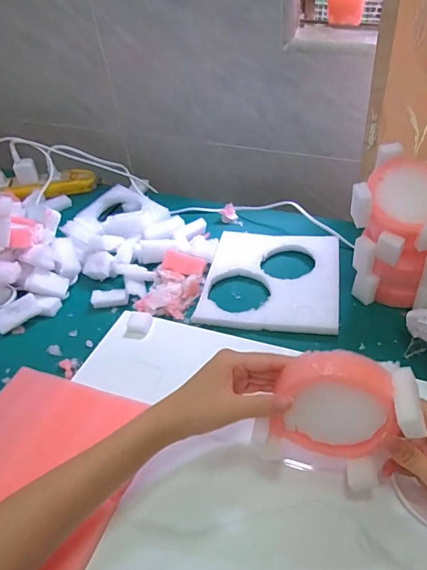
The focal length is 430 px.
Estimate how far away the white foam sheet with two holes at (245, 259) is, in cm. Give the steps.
Endpoints: (190, 317), (339, 325)
Physical span ≈ 20.1 cm
Apparent span = √((339 - 190)² + (325 - 317)²) = 149 px
Depth = focal length · physical span / apparent span = 430 · 20.1 / 149 = 58.0 cm
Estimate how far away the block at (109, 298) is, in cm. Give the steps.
Endpoints: (90, 299), (128, 297)
Physical span ≈ 5.0 cm
Apparent span = √((128 - 90)² + (299 - 297)²) = 38 px
Depth = focal length · physical span / apparent span = 430 · 5.0 / 38 = 56.6 cm
